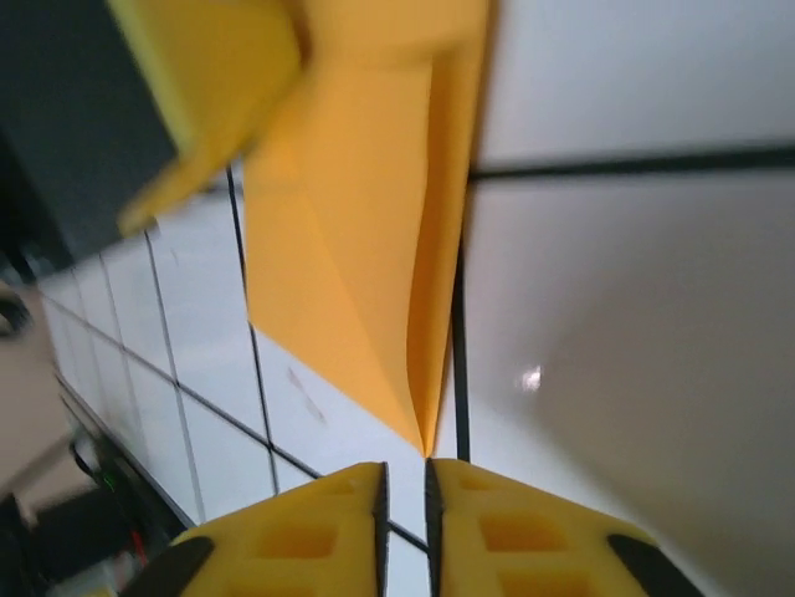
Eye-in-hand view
### In image space from the wrist cam, does the gripper go up or down toward the orange-yellow paper sheet at [354, 177]?
(A) down
(B) up
B

### Tell me how much farther the gripper must advance to line up with the orange-yellow paper sheet at [354, 177].
(A) 10.8 centimeters
(B) 7.6 centimeters
(C) 5.3 centimeters
C

### What's the horizontal offset of the orange-yellow paper sheet at [354, 177] from the tool tip in this view, in centimetres?
left 1.3 centimeters

